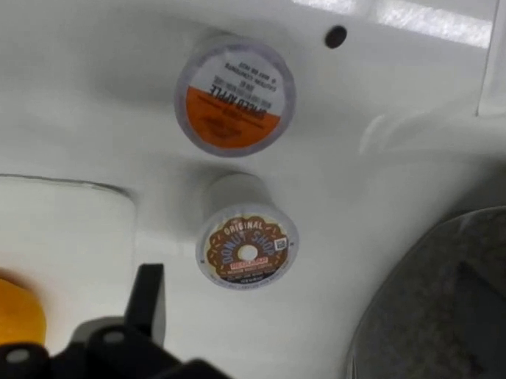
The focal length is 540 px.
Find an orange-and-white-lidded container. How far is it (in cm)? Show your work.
Location: (234, 98)
Edge pixels: (220, 155), (251, 39)
Apparent size = √((251 − 220)² + (155 − 39)²) = 120 px
Real size ≈ 5.0 cm
Distance = focal length × real size / apparent size = 540 × 5.0 / 120 = 22.5 cm
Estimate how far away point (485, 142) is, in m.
0.291
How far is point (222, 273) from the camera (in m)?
0.262
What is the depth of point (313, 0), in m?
0.246
